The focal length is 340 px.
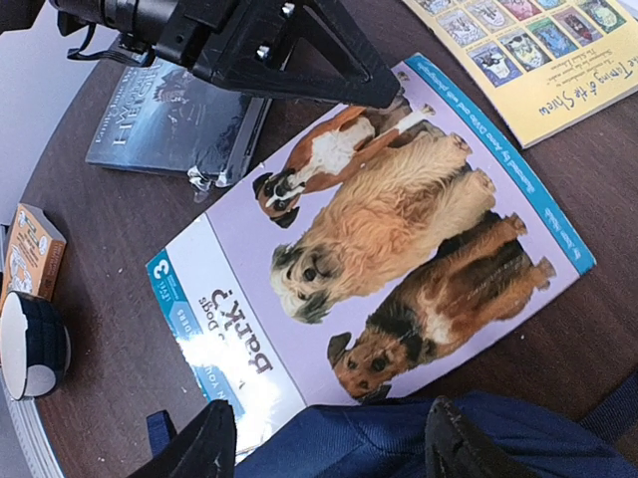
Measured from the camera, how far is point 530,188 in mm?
148

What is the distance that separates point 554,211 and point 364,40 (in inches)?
4.84

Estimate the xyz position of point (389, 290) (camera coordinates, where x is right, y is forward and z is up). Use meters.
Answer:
(0.033, 0.165, -0.027)

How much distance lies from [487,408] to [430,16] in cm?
23.2

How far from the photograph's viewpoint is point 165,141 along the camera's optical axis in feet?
0.771

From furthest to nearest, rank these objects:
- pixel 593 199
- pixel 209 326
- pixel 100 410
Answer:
pixel 100 410 → pixel 209 326 → pixel 593 199

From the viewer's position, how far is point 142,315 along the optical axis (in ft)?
0.770

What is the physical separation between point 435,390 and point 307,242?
0.343 ft

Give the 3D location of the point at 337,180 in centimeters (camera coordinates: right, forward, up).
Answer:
(0.8, 18.9, 3.2)

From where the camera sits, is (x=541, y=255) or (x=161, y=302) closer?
(x=541, y=255)

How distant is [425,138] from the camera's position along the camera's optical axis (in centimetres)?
17.4

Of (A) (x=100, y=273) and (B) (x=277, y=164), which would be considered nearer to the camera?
(B) (x=277, y=164)

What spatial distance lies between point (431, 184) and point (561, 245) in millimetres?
74

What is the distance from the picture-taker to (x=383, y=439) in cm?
10.8

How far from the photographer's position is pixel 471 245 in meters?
0.153

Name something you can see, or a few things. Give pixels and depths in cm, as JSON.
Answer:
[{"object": "dark book", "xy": [174, 115], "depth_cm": 23.9}, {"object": "dog picture book", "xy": [399, 229], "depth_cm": 16.9}]

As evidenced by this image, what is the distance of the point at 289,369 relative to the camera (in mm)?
177

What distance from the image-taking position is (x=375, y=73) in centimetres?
14.2
